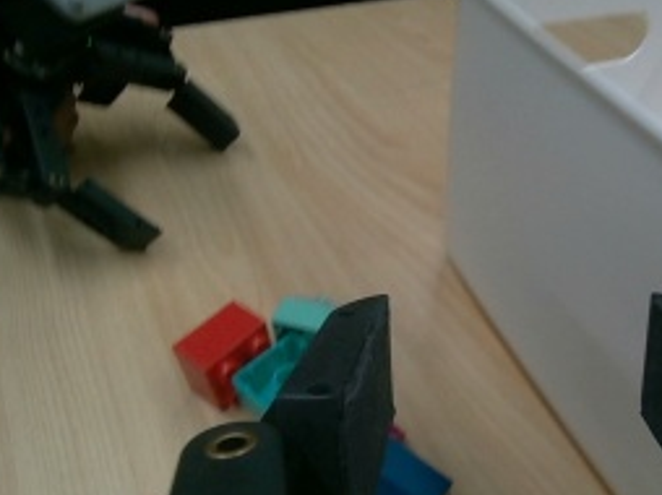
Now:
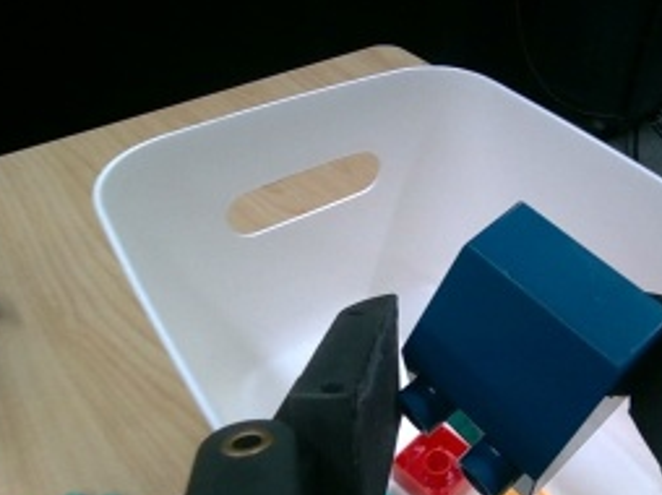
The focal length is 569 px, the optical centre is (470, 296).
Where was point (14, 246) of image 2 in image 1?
[244, 94]
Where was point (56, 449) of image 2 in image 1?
[294, 262]
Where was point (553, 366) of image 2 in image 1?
moved
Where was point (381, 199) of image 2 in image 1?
[634, 72]
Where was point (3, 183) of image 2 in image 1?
[231, 44]
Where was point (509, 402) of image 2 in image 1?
moved
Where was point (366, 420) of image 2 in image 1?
on the gripper
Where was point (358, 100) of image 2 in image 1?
out of view
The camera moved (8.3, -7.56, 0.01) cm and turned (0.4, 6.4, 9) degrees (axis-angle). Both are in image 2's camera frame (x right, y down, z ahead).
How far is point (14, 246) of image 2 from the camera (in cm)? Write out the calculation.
Match in image 1: (244, 94)
Lens distortion: small
Corrected for the turn = (244, 94) rotated by (-0.4, -6.4, -9) degrees = (137, 132)
Shift in x = 137 - 14 = 123 px
Pixels from centre = 137 - 470 = -333 px
Depth = (focal length * move right - pixels from centre * move ahead) / shift = (569 * 8.3 - (-333) * 0.01) / 123 = (4722.7 - (-3.33)) / 123 = 4726.03 / 123 = 38.4 cm
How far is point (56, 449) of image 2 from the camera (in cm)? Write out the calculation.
Match in image 1: (294, 262)
Lens distortion: small
Corrected for the turn = (294, 262) rotated by (-0.4, -6.4, -9) degrees = (219, 299)
Shift in x = 219 - 56 = 163 px
Pixels from centre = 219 - 470 = -251 px
Depth = (focal length * move right - pixels from centre * move ahead) / shift = (569 * 8.3 - (-251) * 0.01) / 163 = (4722.7 - (-2.51)) / 163 = 4725.21 / 163 = 29.0 cm
